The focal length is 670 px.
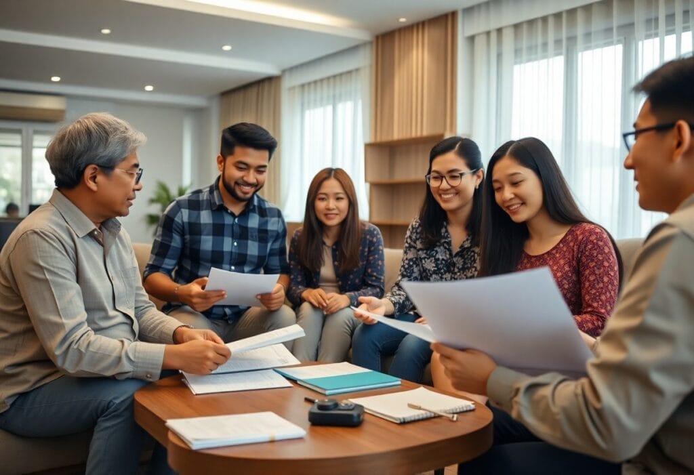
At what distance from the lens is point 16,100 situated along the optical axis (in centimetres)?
905

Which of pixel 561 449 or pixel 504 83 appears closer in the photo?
pixel 561 449

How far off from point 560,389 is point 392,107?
228 inches

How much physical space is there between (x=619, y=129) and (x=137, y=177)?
370cm

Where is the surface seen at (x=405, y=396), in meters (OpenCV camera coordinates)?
(0.14, 0.39, 1.66)

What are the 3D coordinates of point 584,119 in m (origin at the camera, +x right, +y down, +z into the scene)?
(1.73, -0.86, 4.90)

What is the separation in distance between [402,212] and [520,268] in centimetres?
447

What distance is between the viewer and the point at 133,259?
6.70ft

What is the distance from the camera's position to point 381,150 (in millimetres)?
6633

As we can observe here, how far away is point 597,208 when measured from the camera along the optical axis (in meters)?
4.84

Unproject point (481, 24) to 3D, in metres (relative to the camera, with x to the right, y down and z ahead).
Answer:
(1.14, -1.80, 5.70)

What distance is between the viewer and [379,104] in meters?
6.77

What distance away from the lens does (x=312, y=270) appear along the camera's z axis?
3150 millimetres

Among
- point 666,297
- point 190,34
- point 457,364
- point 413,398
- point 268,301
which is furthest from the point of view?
point 190,34

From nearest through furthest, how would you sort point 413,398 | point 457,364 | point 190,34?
point 457,364
point 413,398
point 190,34

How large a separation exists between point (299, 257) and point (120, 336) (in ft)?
4.47

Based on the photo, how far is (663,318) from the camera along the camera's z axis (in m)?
0.90

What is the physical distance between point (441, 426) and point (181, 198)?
1.91 m

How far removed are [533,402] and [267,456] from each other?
1.56 ft

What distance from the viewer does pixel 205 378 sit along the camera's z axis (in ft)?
5.87

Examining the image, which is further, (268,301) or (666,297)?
(268,301)

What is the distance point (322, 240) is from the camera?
3.16 meters

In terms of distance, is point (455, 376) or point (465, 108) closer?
point (455, 376)
